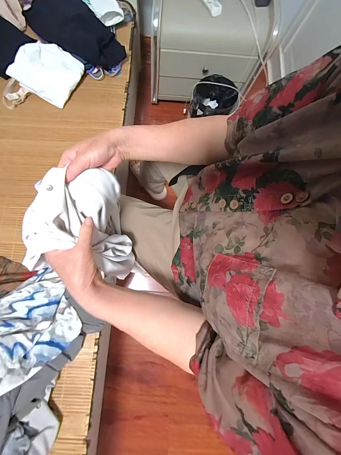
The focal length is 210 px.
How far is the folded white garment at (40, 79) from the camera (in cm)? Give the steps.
Edge pixels: (16, 53), (75, 88)
Actual size ≈ 23.3 cm
Size in the image = √((75 - 16)² + (88 - 53)²) = 69 px
Depth = focal length · actual size / size in the image = 210 · 23.3 / 69 = 70.9 cm
